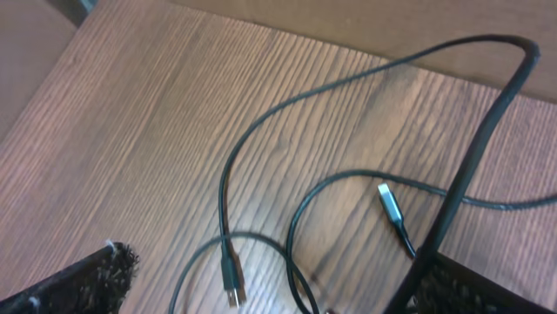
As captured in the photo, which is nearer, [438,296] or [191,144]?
[438,296]

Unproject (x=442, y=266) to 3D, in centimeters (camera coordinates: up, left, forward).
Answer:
(-3.1, -4.7, 7.9)

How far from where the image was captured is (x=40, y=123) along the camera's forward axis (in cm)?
33.7

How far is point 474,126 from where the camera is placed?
23.6cm

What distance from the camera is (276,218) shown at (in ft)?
0.814

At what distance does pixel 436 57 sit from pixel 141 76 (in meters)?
0.305

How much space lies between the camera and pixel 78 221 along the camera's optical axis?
0.288 meters

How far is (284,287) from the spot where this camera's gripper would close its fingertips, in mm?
154

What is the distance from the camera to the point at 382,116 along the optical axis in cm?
25.5

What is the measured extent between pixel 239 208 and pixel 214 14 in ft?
0.742

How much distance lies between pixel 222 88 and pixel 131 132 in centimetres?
11.0

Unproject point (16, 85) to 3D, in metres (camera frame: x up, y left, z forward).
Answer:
(0.082, 0.306, 0.331)

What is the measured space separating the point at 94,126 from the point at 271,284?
261 mm

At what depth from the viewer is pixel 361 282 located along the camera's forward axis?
0.723 feet

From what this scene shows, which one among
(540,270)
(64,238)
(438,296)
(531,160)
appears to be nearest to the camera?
(438,296)

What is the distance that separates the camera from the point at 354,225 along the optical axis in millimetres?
233

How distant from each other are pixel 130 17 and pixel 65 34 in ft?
0.283

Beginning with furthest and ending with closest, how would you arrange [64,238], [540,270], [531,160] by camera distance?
[64,238] > [531,160] > [540,270]

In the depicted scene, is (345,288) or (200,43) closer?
(345,288)

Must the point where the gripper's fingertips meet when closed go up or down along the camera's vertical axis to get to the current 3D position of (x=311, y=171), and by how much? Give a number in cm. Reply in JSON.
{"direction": "up", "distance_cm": 2.1}

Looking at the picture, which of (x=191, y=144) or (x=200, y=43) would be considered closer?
(x=191, y=144)

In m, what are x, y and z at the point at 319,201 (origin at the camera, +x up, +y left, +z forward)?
(-0.040, -0.038, 0.245)

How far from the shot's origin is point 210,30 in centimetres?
32.4

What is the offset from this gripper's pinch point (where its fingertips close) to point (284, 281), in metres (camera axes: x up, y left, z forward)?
(-0.068, -0.007, 0.137)

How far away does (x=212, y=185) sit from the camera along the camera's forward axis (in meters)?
0.269

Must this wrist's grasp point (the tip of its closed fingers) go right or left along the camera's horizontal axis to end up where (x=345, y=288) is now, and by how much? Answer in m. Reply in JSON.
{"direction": "right", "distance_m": 0.055}

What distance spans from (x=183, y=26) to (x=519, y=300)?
14.50 inches
